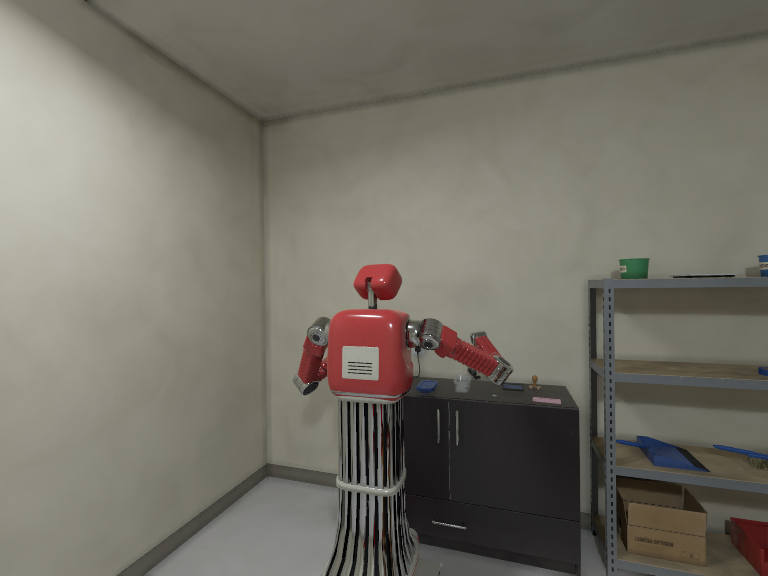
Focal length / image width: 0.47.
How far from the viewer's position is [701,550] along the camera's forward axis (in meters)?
1.678

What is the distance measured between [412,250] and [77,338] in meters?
1.742

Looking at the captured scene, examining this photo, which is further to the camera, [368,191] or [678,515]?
[368,191]

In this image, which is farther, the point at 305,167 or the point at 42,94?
the point at 305,167

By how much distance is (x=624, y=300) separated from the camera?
2038 millimetres

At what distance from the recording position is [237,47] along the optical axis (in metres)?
1.899

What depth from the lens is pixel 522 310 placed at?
2.199m

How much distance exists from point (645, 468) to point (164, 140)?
2.836 m

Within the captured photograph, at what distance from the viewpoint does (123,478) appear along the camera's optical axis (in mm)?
1719

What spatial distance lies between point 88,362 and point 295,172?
168.7cm

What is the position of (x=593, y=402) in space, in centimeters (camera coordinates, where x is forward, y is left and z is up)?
(207.2, -116.2, -63.5)

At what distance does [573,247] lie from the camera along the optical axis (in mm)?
2114

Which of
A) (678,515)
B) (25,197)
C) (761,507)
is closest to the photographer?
(25,197)

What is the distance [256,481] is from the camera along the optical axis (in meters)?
2.612

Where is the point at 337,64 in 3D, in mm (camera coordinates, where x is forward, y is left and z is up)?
(2054, 256, 1229)

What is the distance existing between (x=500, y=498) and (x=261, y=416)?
5.557 feet

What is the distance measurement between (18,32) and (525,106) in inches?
91.25

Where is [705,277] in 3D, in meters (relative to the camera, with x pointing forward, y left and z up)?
(1.795, -1.544, 0.050)

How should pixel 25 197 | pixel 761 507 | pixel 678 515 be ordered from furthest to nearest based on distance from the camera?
pixel 761 507
pixel 678 515
pixel 25 197

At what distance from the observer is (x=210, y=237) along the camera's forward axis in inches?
88.35

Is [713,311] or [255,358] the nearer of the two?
[713,311]

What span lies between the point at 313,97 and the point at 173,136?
889 millimetres

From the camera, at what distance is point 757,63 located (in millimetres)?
1855
